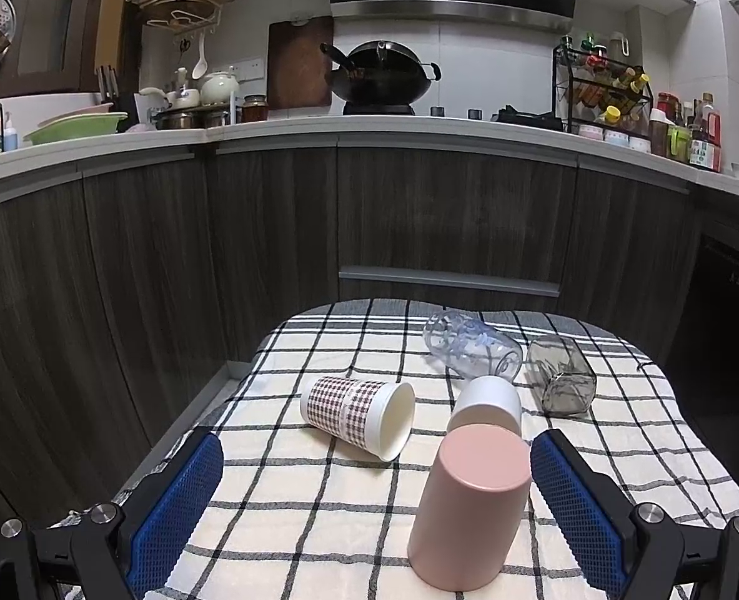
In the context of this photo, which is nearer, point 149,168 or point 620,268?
point 149,168

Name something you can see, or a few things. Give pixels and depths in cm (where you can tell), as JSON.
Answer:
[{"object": "grey glass tumbler", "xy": [562, 378]}, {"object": "checked cloth", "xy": [287, 526], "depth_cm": 25.1}, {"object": "white cup", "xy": [485, 406], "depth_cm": 29.9}, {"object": "clear plastic cup", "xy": [471, 342]}, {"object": "checked paper cup", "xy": [359, 415], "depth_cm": 30.7}, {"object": "pink cup", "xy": [468, 517], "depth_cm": 17.5}]

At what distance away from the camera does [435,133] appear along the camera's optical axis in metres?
0.818

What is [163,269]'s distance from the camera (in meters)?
0.824

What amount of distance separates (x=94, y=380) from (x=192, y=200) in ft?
1.716

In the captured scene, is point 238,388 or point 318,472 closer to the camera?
point 318,472

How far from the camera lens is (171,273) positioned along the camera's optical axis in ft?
2.814

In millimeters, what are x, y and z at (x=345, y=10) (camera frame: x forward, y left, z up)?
(1110, 92, 1064)

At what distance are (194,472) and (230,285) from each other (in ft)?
3.462

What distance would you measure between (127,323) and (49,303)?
0.228 metres

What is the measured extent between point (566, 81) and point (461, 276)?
0.852 m

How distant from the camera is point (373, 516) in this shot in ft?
0.869

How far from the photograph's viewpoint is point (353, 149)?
2.847ft

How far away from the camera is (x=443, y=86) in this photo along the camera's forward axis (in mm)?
1244

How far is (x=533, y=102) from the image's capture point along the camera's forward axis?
47.17 inches

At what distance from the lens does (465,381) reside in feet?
1.462

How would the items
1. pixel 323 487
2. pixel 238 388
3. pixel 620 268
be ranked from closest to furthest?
pixel 323 487
pixel 238 388
pixel 620 268

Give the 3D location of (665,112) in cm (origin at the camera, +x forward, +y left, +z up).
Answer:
(90.2, -99.6, 66.5)
